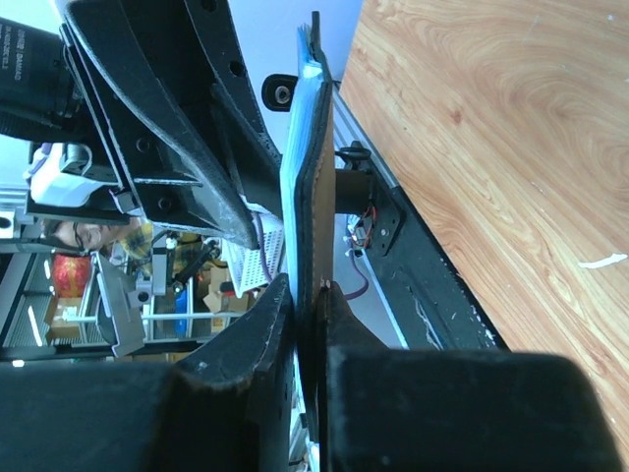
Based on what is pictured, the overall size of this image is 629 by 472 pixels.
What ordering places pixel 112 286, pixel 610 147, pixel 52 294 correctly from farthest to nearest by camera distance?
1. pixel 52 294
2. pixel 112 286
3. pixel 610 147

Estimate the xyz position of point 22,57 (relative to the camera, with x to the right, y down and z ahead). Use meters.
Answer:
(-0.158, -0.096, 0.229)

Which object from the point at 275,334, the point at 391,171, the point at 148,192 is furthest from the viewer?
the point at 391,171

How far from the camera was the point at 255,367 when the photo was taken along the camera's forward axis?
71 millimetres

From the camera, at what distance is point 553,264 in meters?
0.308

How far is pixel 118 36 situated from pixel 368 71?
1.695 feet

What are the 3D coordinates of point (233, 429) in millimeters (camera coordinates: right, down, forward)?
(-10, 24, 53)

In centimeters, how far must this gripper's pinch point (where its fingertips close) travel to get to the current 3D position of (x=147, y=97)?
10.0

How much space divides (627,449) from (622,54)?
0.248 meters

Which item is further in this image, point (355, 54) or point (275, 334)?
point (355, 54)

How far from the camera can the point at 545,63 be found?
12.56 inches

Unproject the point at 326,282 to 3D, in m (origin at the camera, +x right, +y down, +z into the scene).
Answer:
(0.004, 0.014, 0.126)

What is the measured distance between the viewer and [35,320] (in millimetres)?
4369

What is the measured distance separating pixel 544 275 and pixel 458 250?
105mm

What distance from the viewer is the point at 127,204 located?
0.215 m

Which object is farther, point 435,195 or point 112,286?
point 112,286

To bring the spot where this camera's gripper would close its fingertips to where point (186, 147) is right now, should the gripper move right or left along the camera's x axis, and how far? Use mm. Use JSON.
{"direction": "left", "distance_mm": 49}

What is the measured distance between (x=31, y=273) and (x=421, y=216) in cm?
503.9

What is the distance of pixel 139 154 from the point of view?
7.86 inches

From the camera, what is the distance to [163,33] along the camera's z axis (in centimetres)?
19.1

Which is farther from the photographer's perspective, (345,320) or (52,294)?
(52,294)

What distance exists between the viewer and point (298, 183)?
99 mm

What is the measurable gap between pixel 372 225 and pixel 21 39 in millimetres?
436

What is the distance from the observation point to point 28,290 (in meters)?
4.379

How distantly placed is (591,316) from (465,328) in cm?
13.6

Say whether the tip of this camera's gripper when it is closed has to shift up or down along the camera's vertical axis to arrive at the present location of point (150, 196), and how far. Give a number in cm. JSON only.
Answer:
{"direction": "up", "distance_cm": 3.6}

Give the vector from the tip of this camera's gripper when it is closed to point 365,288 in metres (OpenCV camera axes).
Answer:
(0.075, 0.058, 0.454)
